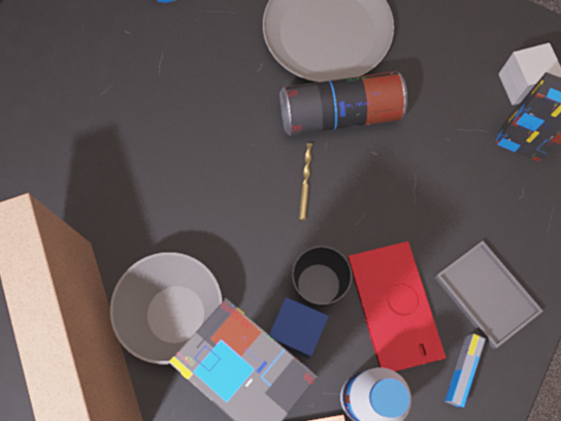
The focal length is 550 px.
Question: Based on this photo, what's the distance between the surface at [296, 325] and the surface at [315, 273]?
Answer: about 7.6 centimeters

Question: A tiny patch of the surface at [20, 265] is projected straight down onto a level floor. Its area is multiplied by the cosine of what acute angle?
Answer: about 0°

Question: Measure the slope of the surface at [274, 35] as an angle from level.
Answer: about 24°

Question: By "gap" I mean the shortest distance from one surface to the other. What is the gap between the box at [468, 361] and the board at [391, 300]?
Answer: about 1.4 centimeters

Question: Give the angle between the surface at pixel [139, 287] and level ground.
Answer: about 66°

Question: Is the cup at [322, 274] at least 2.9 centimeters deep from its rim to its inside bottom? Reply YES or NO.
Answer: YES

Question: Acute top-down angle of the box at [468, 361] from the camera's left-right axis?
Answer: about 68°

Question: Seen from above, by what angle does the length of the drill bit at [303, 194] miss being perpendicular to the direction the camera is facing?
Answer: about 84°

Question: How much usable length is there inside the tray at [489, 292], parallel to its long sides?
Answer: about 8.8 centimeters

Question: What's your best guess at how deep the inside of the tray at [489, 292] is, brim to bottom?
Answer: about 0.8 centimeters

